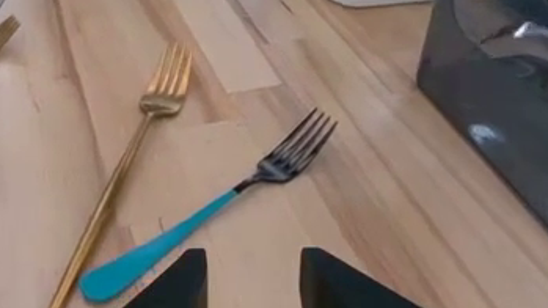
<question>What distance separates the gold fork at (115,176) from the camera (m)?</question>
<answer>0.276 m</answer>
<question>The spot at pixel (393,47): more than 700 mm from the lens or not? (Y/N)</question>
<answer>N</answer>
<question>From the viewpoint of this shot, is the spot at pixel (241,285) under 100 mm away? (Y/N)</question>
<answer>N</answer>
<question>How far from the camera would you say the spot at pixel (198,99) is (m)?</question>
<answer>0.341 m</answer>
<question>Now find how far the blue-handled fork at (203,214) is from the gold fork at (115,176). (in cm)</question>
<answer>5.5 cm</answer>
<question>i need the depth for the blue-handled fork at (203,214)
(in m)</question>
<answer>0.267 m</answer>
